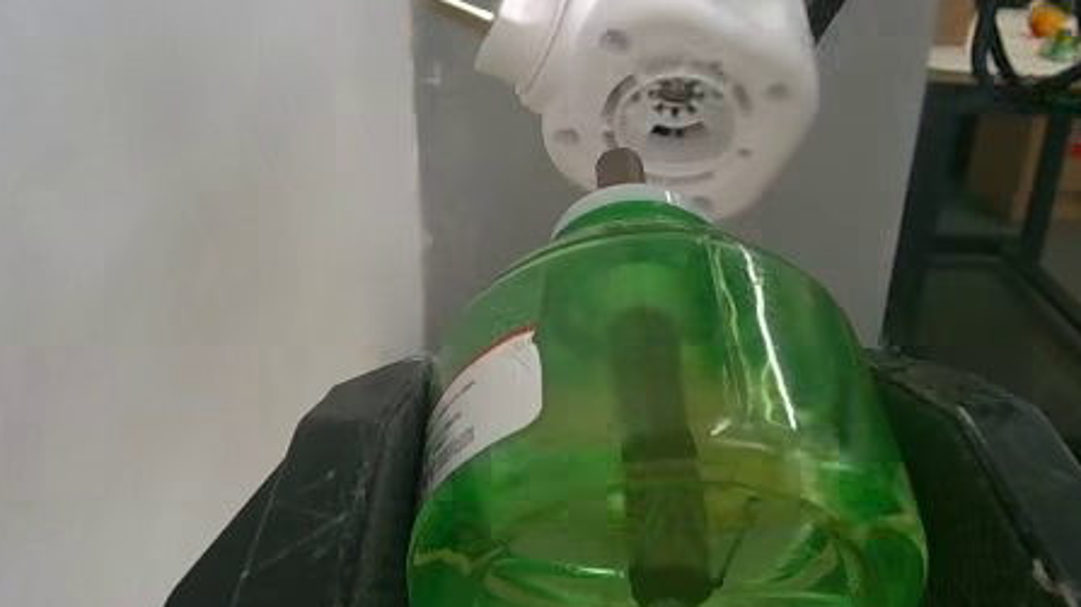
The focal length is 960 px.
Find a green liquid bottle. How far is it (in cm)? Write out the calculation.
Location: (668, 538)
Edge pixels: (431, 428), (912, 501)
Size in the image = sqrt((912 - 431)^2 + (501 - 428)^2) = 487 px
Physical size: about 3.8 cm
Depth = focal length * physical size / size in the image = 960 * 3.8 / 487 = 7.5 cm
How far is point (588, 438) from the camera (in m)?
0.069
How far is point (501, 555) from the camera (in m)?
0.072
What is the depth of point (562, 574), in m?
0.074
